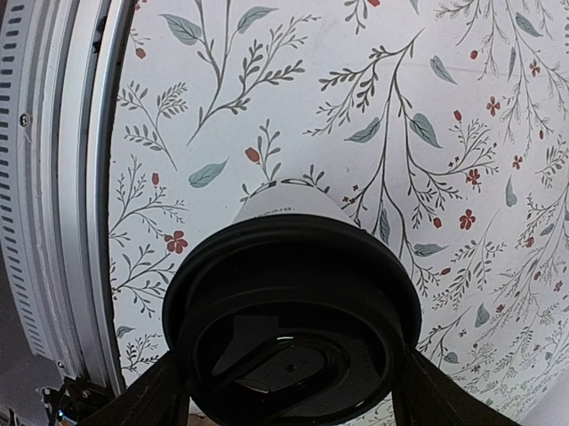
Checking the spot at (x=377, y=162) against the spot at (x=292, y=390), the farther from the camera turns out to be the spot at (x=377, y=162).
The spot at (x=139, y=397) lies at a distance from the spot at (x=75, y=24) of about 0.234 m.
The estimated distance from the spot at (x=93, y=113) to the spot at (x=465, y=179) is 0.278 m.
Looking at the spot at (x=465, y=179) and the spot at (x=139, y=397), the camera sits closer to the spot at (x=139, y=397).
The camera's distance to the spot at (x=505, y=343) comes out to 0.275 m.
